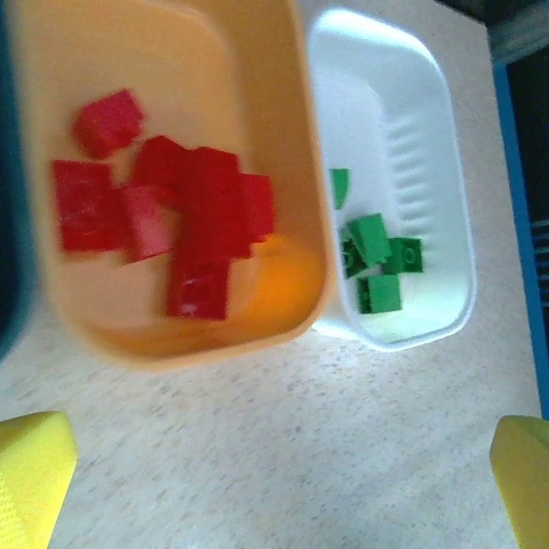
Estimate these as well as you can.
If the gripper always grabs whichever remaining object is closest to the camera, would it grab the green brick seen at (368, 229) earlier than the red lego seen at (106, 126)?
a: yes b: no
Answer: b
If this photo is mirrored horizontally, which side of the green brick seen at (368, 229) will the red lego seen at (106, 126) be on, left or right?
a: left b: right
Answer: b
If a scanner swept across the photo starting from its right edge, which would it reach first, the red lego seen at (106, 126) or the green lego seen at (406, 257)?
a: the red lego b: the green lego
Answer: b
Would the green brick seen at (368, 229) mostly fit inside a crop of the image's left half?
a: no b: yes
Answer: a
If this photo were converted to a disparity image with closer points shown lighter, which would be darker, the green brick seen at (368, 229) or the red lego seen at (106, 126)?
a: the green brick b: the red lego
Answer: a
